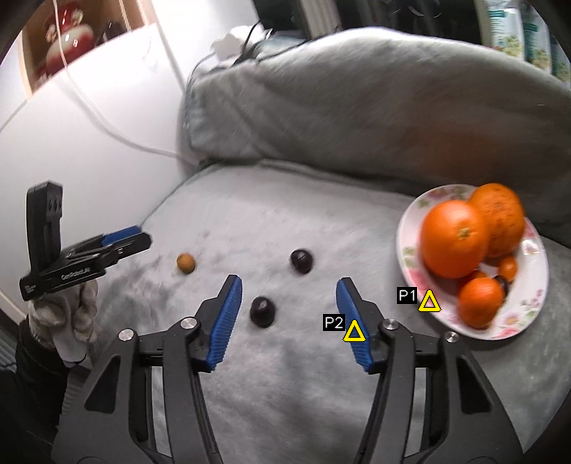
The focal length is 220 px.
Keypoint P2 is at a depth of 3 in.
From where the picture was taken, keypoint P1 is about 5 in away.
